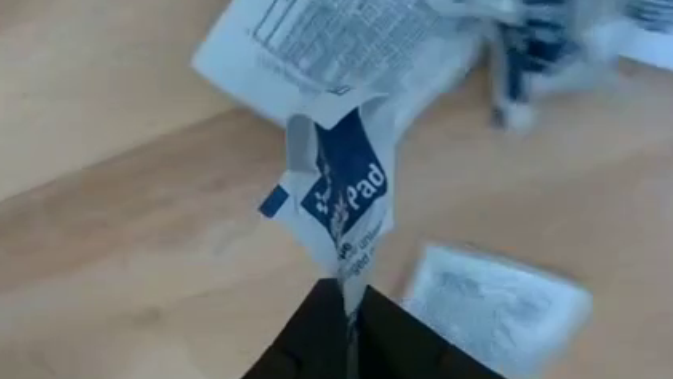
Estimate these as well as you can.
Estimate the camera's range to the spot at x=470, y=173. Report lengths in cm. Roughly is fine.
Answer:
12
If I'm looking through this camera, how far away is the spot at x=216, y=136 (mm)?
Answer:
111
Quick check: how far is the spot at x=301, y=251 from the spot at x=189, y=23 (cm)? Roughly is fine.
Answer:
6
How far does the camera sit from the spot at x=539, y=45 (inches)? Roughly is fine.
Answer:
4
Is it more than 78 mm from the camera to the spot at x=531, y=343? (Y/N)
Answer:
Y.
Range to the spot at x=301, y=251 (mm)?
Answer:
130
